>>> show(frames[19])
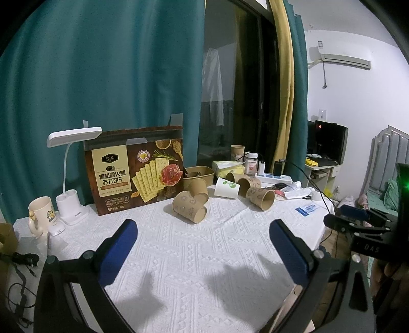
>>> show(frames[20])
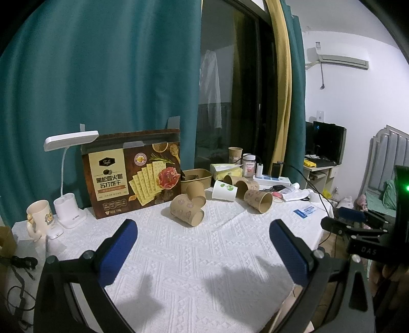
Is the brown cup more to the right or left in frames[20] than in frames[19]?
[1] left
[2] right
[1]
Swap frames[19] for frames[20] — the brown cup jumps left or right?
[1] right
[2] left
[2]
